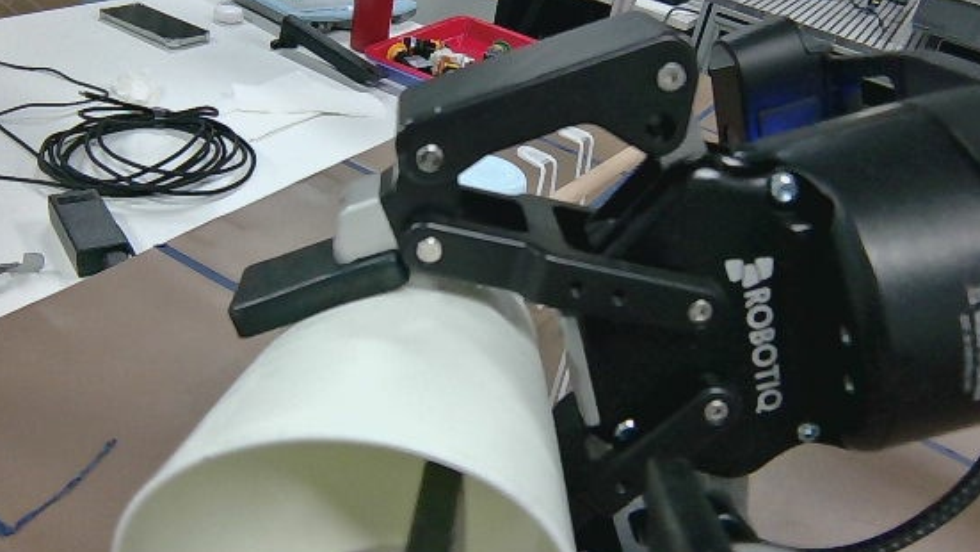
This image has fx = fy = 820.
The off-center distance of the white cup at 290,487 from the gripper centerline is 6.0 cm to the left.
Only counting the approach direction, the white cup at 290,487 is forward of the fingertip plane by 2.2 cm.
